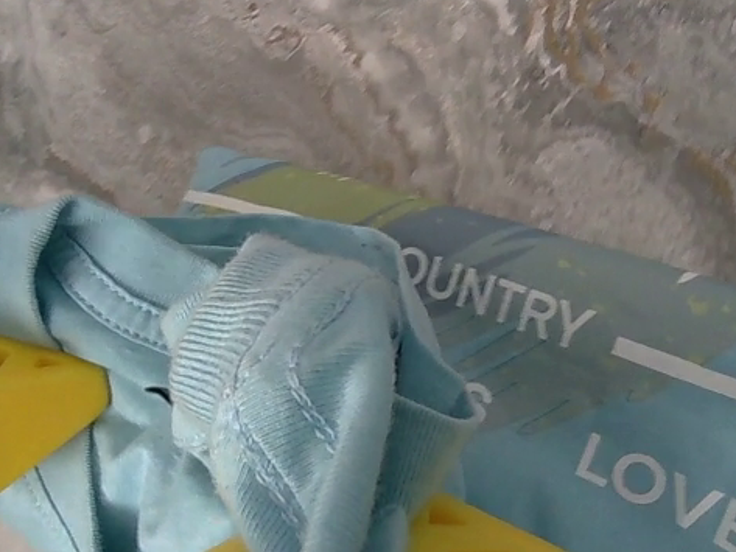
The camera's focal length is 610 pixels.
Q: Between pixel x=53, y=171 and pixel x=243, y=47, what's closest to the camera? Format: JSON
A: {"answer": "pixel x=243, y=47"}
Q: Please tell me the depth of pixel x=498, y=409 as seen from the camera. Use cm. Format: JSON
A: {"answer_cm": 16.2}
Q: Please give distance of pixel x=243, y=47 from pixel x=537, y=11. Use cm. Format: JSON
A: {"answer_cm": 13.8}
Q: Measure how far pixel x=86, y=545 and pixel x=498, y=409 are from each other. Use cm. Format: JSON
A: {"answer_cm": 11.6}
Q: Depth of pixel x=7, y=338 from the viewer, in cm? Format: JSON
A: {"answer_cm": 15.3}
Q: Depth of pixel x=537, y=11 from the viewer, in cm? Format: JSON
A: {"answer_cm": 20.6}
